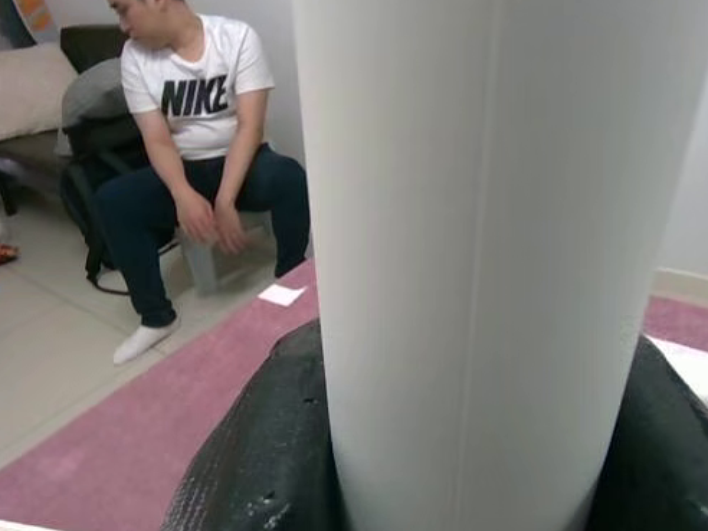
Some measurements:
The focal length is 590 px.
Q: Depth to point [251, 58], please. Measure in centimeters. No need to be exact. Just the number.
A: 149
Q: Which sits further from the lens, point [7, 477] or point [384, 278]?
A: point [7, 477]
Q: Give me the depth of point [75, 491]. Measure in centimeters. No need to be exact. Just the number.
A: 39
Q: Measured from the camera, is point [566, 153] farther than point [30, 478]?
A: no
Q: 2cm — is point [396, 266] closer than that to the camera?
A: no
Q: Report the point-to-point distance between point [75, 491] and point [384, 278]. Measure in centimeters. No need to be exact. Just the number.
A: 41
